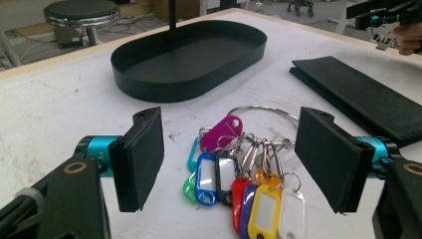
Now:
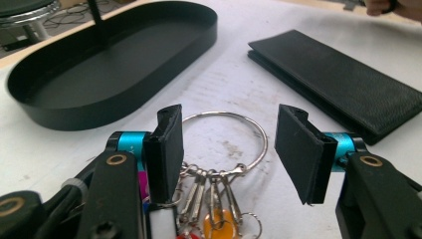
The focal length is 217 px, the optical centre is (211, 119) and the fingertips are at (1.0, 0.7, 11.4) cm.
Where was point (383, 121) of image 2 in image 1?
[405, 131]
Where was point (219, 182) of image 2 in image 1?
[269, 149]
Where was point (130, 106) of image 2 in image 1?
[194, 92]
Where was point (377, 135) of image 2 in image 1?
[401, 141]
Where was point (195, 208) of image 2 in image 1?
[251, 162]
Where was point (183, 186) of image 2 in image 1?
[242, 147]
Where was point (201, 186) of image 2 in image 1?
[255, 149]
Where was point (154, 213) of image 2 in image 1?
[221, 159]
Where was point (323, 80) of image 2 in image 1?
[355, 95]
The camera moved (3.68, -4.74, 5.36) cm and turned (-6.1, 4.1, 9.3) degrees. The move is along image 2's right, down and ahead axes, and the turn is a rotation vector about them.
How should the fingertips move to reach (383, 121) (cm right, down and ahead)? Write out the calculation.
In image 1: (405, 131)
Lens distortion: small
With the camera's turn undone = (405, 131) rotated by (6.1, -4.1, -9.3) degrees = (378, 79)
Shift in y = 79 - 121 = -42 px
Pixels from centre = 79 - 119 = -40 px
Depth = (focal length * move down - pixels from centre * move ahead) / shift = (217 * (-4.74) - (-40) * 5.36) / (-42) = (-1028.58 - (-214.4)) / (-42) = -814.18 / (-42) = 19.4 cm
Right of the camera ~ 15.6 cm
Down from the camera ~ 0.2 cm
From the fingertips = (right, down, depth) - fingertips = (15.6, 0.2, 19.4) - (1.0, 0.7, 11.4) = (14.6, -0.5, 8.0) cm
Would the fingertips close on that exact spot? no
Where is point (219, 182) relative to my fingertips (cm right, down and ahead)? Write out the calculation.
In image 1: (269, 149)
Lens distortion: small
With the camera's turn undone = (269, 149) rotated by (6.1, -4.1, -9.3) degrees = (254, 117)
Shift in y = 117 - 182 = -65 px
Pixels from centre = 117 - 119 = -2 px
Depth = (focal length * move down - pixels from centre * move ahead) / shift = (217 * (-4.74) - (-2) * 5.36) / (-65) = (-1028.58 - (-10.72)) / (-65) = -1017.86 / (-65) = 15.7 cm
Right of the camera = (x - centre x) * depth / focal length = (219 - 211) * 15.7 / 217 = 0.6 cm
Down from the camera = (y - centre y) * depth / focal length = (182 - 119) * 15.7 / 217 = 4.6 cm
From the fingertips = (right, down, depth) - fingertips = (0.6, 4.6, 15.7) - (1.0, 0.7, 11.4) = (-0.4, 3.9, 4.3) cm
Would the fingertips close on that exact spot? no
